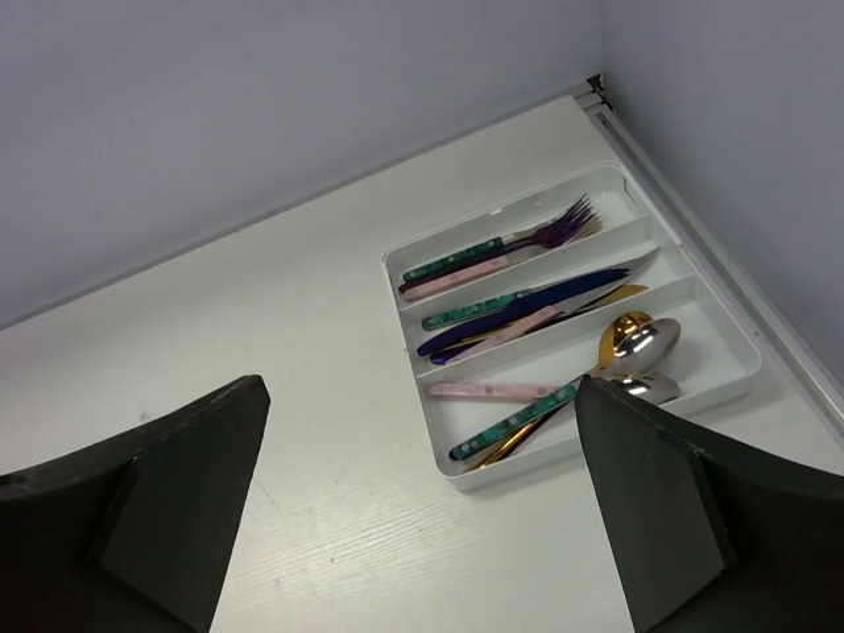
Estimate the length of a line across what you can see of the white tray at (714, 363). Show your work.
True span ~ 26.8 cm
Edge pixels: (413, 369), (696, 271)
Span in pixels = sqrt((696 - 413)**2 + (369 - 271)**2) = 299 px
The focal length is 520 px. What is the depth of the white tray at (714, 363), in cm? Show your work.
Distance = focal length * true span / span in pixels = 520 * 26.8 / 299 = 46.6 cm
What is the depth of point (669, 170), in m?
0.581
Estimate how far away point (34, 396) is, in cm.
67.6
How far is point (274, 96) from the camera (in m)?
0.628
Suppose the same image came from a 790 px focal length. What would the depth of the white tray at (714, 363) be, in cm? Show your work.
Distance = focal length * true span / span in pixels = 790 * 26.8 / 299 = 70.8 cm
